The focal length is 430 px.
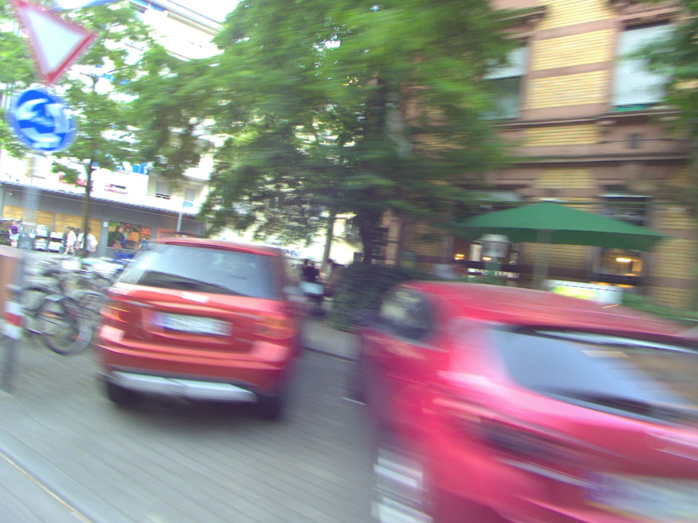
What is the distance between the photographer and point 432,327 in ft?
8.79

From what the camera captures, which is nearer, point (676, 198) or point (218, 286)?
point (218, 286)

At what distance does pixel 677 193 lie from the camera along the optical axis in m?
7.06

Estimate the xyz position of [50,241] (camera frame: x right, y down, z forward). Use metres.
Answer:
(-18.87, -1.21, 26.27)

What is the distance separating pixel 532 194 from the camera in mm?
11057

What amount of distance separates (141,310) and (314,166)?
3589mm

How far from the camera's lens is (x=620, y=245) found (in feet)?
32.0

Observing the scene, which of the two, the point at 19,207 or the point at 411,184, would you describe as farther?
the point at 19,207

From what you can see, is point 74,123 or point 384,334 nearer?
point 384,334

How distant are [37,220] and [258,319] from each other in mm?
29336

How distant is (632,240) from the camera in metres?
9.10

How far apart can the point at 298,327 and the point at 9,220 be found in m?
29.0

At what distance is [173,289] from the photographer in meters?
3.46

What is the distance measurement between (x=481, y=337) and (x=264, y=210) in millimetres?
6710

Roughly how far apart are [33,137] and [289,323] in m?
3.08

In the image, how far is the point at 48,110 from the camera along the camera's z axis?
4.19 meters

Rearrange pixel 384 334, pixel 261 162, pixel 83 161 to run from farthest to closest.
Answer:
pixel 83 161
pixel 261 162
pixel 384 334

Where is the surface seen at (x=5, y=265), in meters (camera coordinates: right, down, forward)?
(-12.78, 0.13, 15.38)

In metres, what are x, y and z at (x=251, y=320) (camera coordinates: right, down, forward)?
(-0.81, 0.47, 3.49)

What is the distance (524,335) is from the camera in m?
2.10

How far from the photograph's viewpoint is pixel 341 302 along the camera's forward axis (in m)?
8.82

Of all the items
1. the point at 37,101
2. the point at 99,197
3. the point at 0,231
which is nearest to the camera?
the point at 37,101

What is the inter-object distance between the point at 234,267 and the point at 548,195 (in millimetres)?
9435
